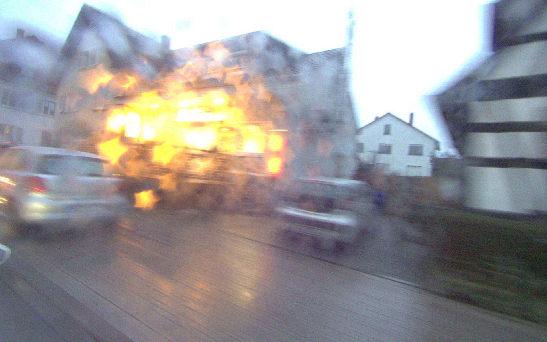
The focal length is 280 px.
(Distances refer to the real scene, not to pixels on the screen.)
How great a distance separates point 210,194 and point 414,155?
35736mm

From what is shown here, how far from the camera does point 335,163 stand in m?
14.0

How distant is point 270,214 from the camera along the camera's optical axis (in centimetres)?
943

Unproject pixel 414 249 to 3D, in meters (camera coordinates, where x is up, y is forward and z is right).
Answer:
(-1.32, 5.49, 2.73)

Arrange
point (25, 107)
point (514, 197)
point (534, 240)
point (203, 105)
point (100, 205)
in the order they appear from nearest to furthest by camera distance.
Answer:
point (534, 240)
point (100, 205)
point (514, 197)
point (203, 105)
point (25, 107)

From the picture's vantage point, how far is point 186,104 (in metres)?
11.9

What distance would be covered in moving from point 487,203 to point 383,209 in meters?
8.57

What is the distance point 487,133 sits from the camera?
18.5ft

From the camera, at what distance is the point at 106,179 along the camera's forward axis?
514cm

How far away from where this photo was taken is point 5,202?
180 inches

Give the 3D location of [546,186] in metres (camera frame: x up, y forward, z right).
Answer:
(-0.14, 5.08, 4.91)

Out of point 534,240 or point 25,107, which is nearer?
point 534,240

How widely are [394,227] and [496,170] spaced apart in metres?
3.92

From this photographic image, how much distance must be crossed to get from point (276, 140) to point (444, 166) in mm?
34846

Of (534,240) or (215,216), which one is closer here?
(534,240)

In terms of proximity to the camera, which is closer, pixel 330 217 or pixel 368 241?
pixel 330 217

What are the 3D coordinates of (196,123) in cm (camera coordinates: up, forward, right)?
(229, 1213, -339)

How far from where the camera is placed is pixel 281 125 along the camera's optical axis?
9800 mm

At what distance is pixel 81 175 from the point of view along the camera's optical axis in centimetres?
475

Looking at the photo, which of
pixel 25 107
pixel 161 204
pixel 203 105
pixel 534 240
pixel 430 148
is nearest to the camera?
pixel 534 240

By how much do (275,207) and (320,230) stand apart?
13.7ft

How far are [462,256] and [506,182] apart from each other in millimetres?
2648

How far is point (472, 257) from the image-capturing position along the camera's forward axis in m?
3.81
